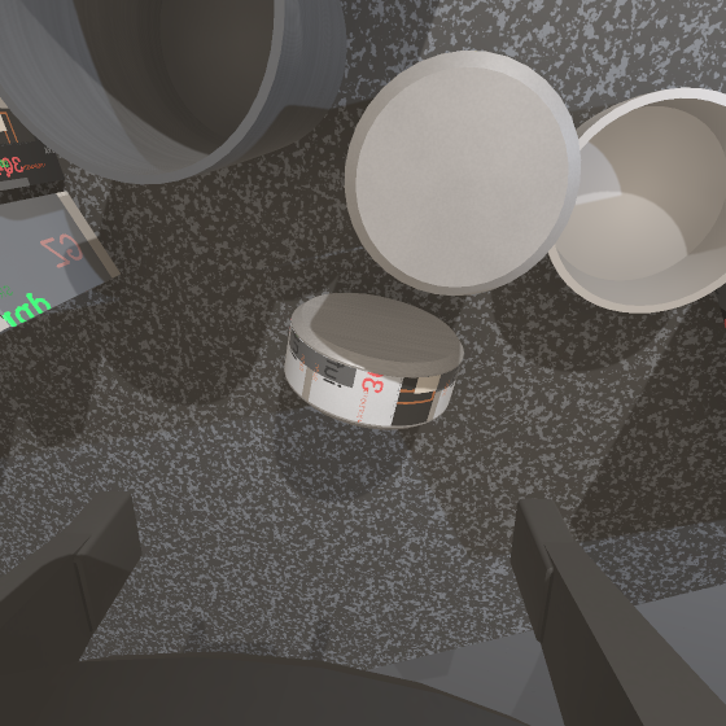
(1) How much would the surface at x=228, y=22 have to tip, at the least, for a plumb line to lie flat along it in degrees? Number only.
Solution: 90
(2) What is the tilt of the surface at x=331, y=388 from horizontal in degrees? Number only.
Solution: 17
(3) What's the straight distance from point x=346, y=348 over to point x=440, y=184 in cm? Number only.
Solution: 9.1
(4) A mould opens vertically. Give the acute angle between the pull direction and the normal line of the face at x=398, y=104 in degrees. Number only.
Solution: 1
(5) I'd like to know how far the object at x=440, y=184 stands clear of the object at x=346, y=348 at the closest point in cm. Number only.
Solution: 4.5
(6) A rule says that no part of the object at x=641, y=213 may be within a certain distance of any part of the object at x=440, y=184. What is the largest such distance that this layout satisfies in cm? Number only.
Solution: 0.8
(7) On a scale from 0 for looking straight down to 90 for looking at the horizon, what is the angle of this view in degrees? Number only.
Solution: 27
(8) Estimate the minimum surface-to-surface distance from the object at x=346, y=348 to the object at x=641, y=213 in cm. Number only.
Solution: 5.4
